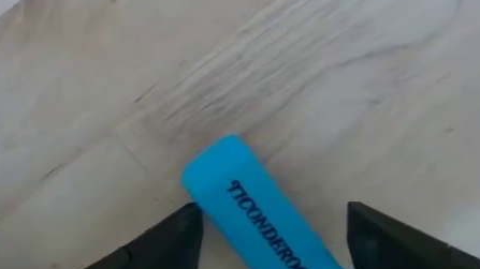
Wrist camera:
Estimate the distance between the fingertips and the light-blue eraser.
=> 0.02 meters
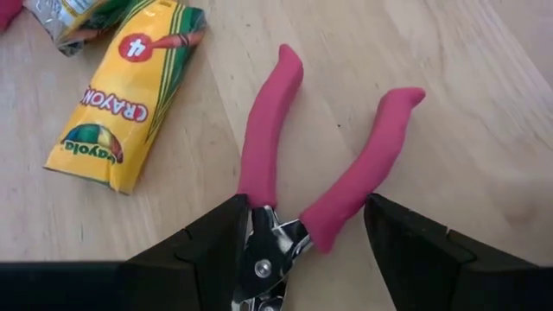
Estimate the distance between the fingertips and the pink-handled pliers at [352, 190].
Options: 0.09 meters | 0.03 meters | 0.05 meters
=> 0.03 meters
